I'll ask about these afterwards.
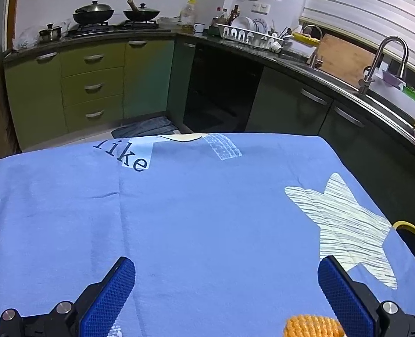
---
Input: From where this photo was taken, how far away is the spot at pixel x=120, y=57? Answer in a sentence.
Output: It's 141.8 cm away.
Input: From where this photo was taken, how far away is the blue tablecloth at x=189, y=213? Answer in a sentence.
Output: I'd say 26.1 cm.
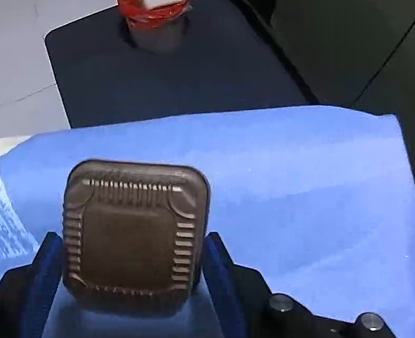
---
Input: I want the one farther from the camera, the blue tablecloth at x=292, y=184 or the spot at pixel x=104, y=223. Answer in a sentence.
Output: That would be the blue tablecloth at x=292, y=184.
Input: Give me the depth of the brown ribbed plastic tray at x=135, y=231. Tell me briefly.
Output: Estimated at 10.9 cm.
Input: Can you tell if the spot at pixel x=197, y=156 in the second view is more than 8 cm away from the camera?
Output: Yep.
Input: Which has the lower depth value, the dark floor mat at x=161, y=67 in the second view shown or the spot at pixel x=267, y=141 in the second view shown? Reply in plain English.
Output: Going with the spot at pixel x=267, y=141 in the second view shown.
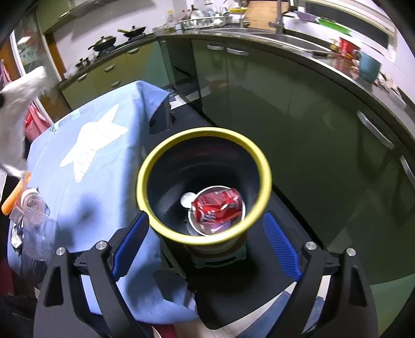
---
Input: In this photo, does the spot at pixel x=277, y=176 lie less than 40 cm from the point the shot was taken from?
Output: Nope.
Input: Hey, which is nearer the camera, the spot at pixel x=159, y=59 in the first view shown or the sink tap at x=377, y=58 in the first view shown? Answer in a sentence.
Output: The closer one is the sink tap at x=377, y=58 in the first view shown.
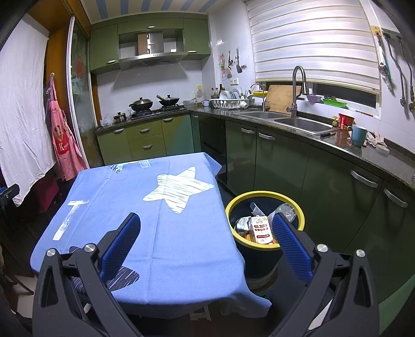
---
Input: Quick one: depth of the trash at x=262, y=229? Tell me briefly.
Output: Close to 40.2 cm.
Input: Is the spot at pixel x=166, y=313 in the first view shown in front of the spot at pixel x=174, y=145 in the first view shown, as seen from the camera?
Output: Yep.
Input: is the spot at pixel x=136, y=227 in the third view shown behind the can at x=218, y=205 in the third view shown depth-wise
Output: Nope.
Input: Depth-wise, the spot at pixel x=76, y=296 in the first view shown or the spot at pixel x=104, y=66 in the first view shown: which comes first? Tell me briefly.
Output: the spot at pixel x=76, y=296 in the first view shown
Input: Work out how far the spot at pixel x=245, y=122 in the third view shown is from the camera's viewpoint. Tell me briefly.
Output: Close to 88.6 cm.
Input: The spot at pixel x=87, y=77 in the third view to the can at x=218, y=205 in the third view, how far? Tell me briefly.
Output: ~197.3 cm
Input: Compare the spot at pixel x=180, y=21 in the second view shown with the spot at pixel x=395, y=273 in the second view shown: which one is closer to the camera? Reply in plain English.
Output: The spot at pixel x=395, y=273 in the second view shown, by the look of it.
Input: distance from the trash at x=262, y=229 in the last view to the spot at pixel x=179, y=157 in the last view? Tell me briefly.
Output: ~44.6 cm
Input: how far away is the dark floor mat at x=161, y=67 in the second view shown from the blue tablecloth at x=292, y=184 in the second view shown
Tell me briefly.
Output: Just about 98.1 cm.
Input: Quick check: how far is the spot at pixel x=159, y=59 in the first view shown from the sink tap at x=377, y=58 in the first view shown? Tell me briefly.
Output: Just about 149.6 cm.
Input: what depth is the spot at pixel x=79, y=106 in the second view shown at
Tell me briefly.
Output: About 99.0 cm.
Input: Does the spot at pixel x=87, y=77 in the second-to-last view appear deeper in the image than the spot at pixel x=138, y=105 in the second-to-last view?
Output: Yep.
